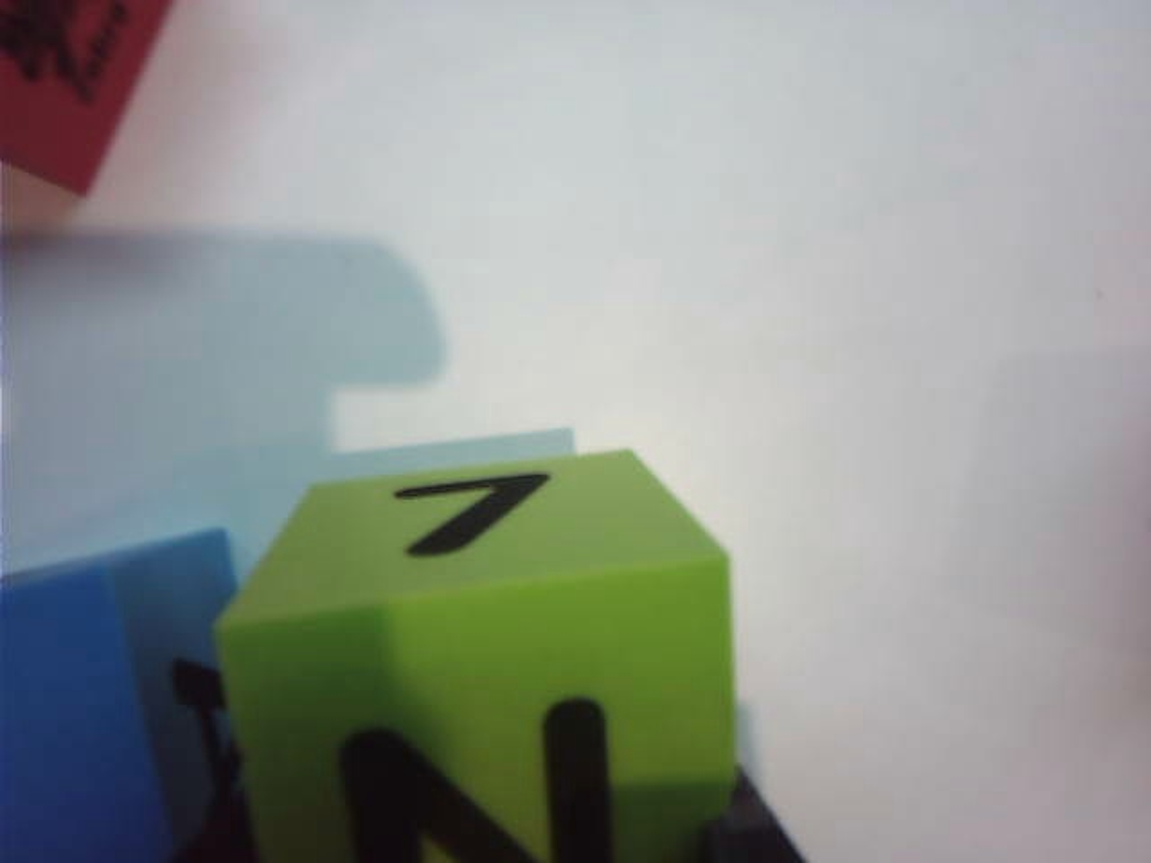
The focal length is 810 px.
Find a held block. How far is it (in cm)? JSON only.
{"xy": [477, 667], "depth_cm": 7.1}
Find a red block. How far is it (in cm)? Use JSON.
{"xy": [72, 74], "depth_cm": 12.7}
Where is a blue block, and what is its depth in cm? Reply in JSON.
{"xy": [90, 703], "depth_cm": 9.8}
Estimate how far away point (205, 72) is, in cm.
14.8
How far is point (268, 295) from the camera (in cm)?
15.0
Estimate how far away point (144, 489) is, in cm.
14.6
